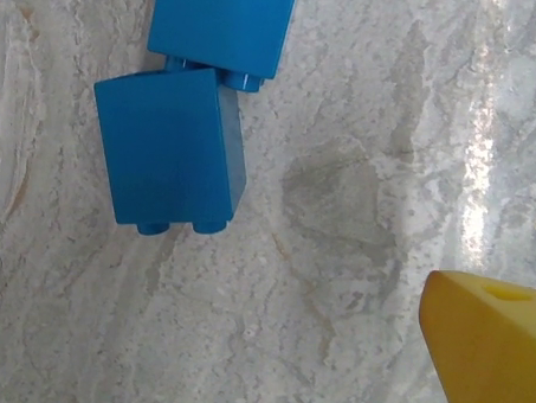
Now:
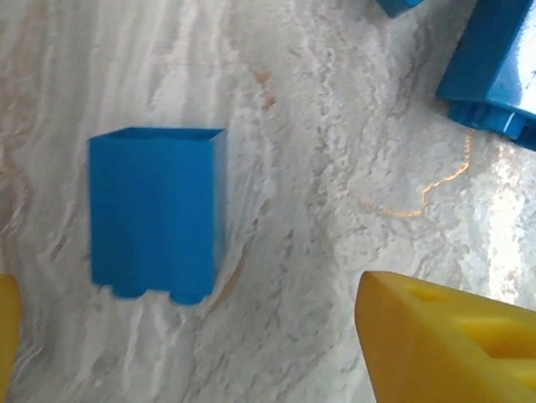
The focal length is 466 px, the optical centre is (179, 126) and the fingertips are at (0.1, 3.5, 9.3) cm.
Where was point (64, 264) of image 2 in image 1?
out of view
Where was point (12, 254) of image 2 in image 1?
out of view
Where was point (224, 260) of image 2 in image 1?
[13, 174]
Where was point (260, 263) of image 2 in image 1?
[41, 176]
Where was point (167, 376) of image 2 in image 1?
out of view
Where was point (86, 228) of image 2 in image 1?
out of view
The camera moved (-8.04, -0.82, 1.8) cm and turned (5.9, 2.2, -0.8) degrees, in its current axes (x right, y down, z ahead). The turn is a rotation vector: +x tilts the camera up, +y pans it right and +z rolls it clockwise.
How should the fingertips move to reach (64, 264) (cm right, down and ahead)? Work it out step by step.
In image 1: out of view, so can't triangulate
Estimated depth ≈ 15.5 cm
Right of the camera = (x - centre x) · depth / focal length = (64 - 179) · 15.5 / 466 = -3.8 cm
Down from the camera = (y - centre y) · depth / focal length = (264 - 126) · 15.5 / 466 = 4.6 cm
From the fingertips = (right, down, depth) - fingertips = (-3.8, 4.6, 15.5) - (0.1, 3.5, 9.3) = (-3.9, 1.1, 6.2) cm
Between the fingers? no
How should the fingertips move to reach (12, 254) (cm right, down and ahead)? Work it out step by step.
In image 1: out of view, so can't triangulate
Estimated depth ≈ 15.9 cm
Right of the camera = (x - centre x) · depth / focal length = (12 - 179) · 15.9 / 466 = -5.7 cm
Down from the camera = (y - centre y) · depth / focal length = (254 - 126) · 15.9 / 466 = 4.4 cm
From the fingertips = (right, down, depth) - fingertips = (-5.7, 4.4, 15.9) - (0.1, 3.5, 9.3) = (-5.8, 0.9, 6.6) cm
Between the fingers? no
